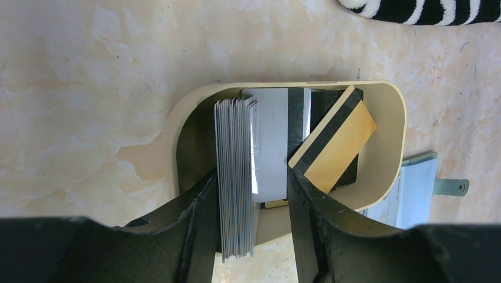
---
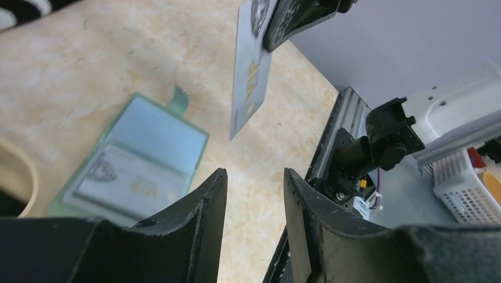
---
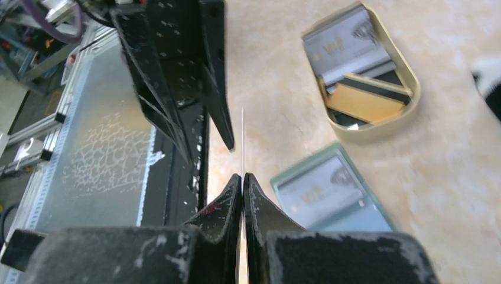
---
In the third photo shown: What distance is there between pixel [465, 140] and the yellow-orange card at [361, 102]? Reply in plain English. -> I get 0.112 meters.
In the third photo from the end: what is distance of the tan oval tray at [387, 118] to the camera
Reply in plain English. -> It's roughly 0.218 meters from the lens.
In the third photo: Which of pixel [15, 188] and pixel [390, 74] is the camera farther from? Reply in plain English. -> Pixel [15, 188] lies farther out.
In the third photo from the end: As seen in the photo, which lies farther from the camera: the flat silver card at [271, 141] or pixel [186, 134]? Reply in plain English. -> The flat silver card at [271, 141] is the farther one.
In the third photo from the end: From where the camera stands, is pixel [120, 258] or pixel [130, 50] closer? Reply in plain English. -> It looks like pixel [120, 258] is nearer.
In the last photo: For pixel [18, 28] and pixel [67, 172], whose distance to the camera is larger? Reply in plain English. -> Pixel [18, 28] is deeper.
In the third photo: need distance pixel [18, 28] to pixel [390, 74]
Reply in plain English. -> It comes to 3.960 meters.
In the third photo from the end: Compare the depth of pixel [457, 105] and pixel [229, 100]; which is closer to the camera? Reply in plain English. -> Going with pixel [229, 100].
